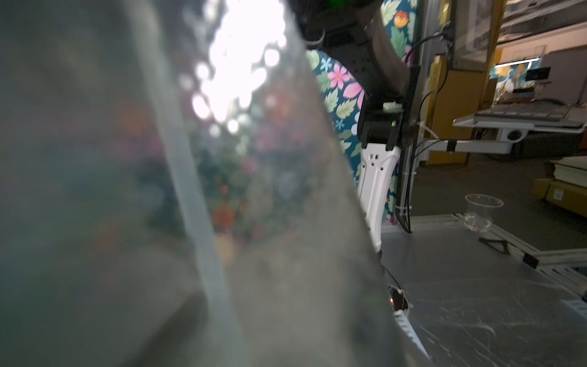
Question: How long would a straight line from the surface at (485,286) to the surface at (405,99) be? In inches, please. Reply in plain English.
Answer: Around 20.1 inches, point to point.

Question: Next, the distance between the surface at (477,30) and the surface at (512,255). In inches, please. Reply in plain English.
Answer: About 23.6 inches, straight-line.

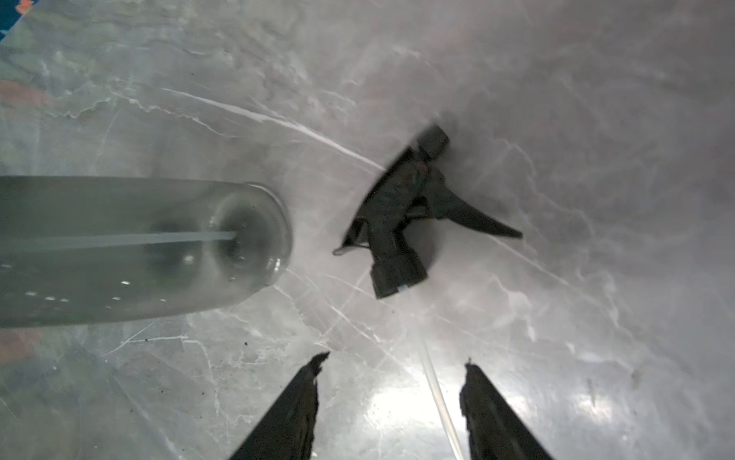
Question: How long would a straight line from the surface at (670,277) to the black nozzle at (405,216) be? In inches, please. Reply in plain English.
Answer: Around 4.9 inches, point to point.

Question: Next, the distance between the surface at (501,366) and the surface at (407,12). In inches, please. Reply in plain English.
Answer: About 7.9 inches, straight-line.

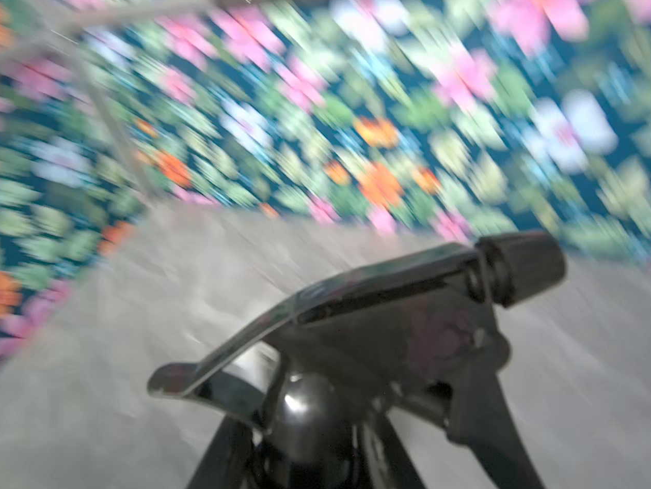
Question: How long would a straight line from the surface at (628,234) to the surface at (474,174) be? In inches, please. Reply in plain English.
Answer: Around 8.4 inches, point to point.

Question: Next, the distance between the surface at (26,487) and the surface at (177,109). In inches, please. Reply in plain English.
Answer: About 23.4 inches, straight-line.

